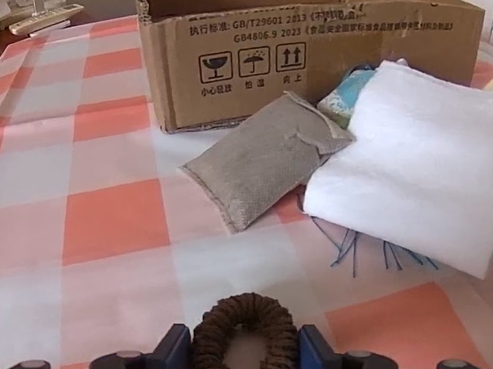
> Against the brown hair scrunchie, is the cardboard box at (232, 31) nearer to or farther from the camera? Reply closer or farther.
farther
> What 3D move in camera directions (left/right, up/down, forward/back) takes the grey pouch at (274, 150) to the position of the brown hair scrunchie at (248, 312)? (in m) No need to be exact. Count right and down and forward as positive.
-0.01, 0.07, -0.07
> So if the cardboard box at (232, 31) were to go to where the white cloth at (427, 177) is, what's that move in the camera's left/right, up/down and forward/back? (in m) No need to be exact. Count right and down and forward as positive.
0.09, 0.09, -0.05
